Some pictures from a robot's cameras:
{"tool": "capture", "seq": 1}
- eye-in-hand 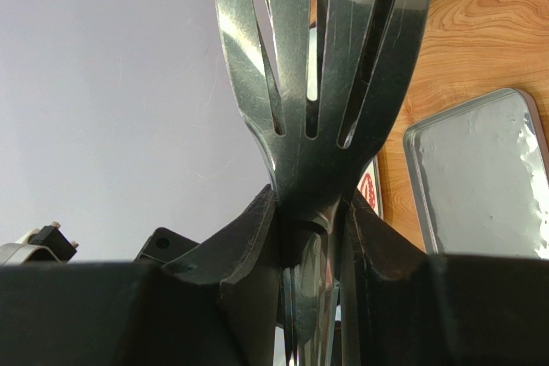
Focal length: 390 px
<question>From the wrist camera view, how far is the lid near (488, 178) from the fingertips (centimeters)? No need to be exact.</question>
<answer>My estimate: 27 cm.</answer>
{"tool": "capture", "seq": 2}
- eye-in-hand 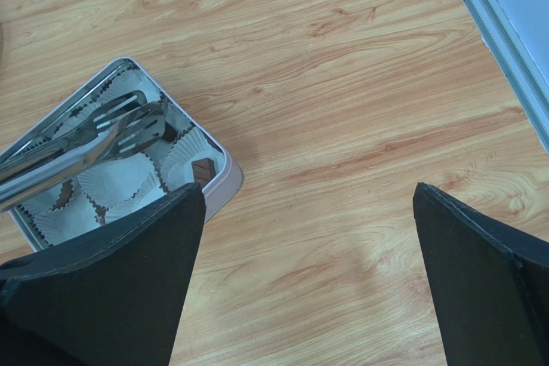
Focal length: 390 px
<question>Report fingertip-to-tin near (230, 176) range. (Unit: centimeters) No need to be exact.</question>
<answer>23 cm, roughly.</answer>
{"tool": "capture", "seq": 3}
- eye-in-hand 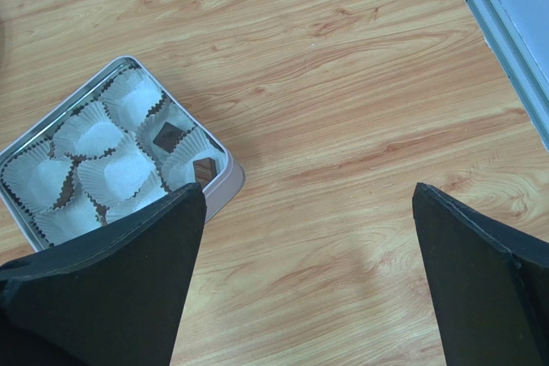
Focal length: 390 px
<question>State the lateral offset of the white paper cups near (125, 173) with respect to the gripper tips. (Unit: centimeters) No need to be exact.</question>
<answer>Maybe 18 cm left.</answer>
